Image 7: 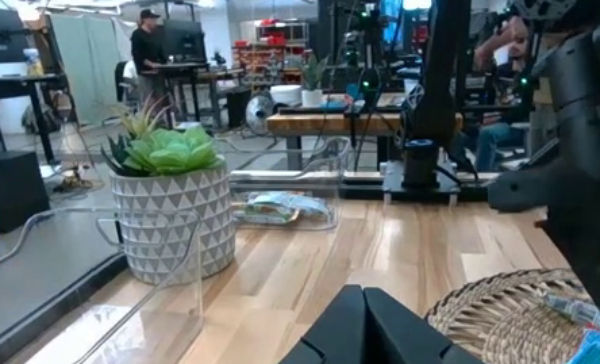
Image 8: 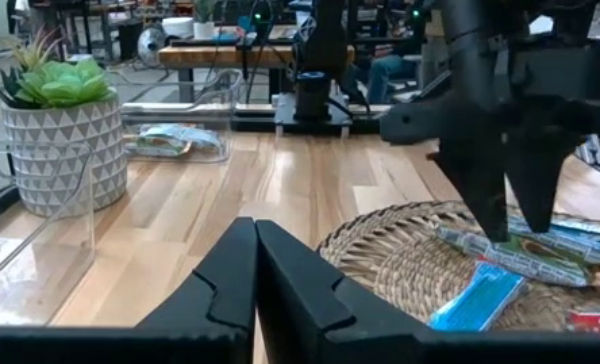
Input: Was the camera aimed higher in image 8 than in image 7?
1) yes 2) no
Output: 2
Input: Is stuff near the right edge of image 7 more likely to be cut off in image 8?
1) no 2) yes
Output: 1
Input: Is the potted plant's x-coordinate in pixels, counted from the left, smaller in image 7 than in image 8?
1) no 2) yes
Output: 1
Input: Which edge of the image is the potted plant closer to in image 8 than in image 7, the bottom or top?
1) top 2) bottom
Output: 1
